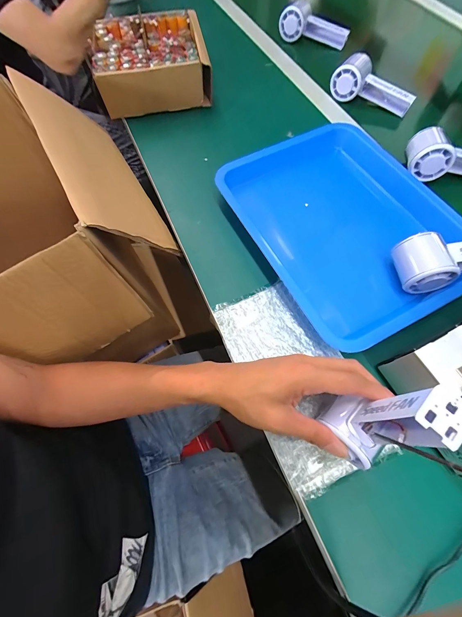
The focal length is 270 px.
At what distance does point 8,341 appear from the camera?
0.322 meters

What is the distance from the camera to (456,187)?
19.10 inches

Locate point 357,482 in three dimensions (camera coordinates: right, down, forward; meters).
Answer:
(0.136, 0.188, 0.300)

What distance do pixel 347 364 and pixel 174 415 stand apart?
333 mm

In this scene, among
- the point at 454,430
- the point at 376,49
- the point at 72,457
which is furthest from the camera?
the point at 376,49

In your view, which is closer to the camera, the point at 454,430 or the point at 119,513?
the point at 454,430

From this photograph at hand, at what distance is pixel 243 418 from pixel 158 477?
9.61 inches

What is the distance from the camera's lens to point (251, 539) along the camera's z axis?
17.55 inches

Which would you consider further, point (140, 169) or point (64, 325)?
point (140, 169)

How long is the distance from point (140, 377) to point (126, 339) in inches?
12.12

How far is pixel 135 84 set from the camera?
471 millimetres

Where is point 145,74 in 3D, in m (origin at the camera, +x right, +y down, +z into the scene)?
(-0.147, -0.400, 0.459)

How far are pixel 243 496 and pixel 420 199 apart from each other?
636mm

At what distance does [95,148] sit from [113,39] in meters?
0.195

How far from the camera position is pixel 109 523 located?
341mm

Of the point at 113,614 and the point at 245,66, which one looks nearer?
the point at 113,614

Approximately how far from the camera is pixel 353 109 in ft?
1.870

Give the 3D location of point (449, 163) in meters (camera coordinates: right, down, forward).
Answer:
(0.335, -0.222, 0.428)

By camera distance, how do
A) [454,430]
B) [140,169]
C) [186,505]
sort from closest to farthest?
1. [454,430]
2. [186,505]
3. [140,169]

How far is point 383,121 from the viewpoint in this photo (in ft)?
1.838

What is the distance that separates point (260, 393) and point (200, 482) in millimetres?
309

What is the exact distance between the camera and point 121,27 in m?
0.522

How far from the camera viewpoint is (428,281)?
33.1 centimetres
